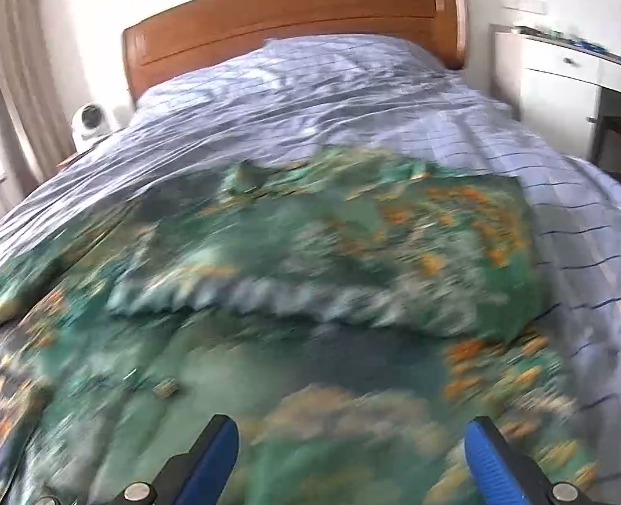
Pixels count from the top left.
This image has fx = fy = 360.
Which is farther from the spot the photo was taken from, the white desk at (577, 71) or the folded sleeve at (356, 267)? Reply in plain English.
The white desk.
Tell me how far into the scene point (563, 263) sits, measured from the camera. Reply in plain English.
Looks like 27.1cm.
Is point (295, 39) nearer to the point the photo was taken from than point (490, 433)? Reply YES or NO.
NO.
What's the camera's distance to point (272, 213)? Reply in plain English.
Estimated at 33.9cm.
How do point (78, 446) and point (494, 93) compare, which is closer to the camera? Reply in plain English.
Point (78, 446) is the nearer one.
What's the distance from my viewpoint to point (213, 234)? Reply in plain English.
That's 32.9cm.
